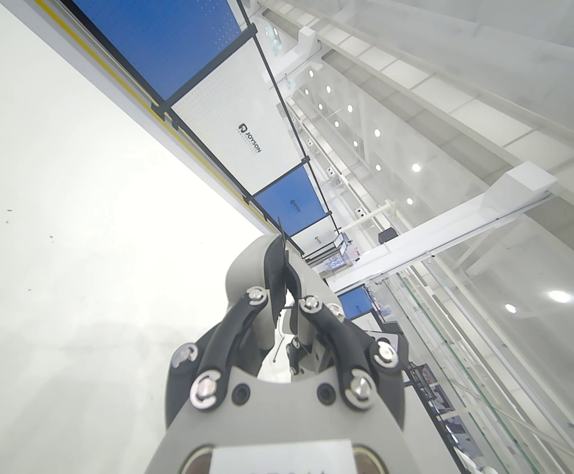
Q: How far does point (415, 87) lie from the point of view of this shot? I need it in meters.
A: 3.619 m
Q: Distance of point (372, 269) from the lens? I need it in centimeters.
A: 391.0 cm
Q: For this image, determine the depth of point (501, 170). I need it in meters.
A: 3.305 m
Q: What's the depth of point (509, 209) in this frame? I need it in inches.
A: 113.1 in
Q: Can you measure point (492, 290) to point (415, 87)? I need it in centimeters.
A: 432.2 cm
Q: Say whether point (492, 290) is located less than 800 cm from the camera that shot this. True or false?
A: true
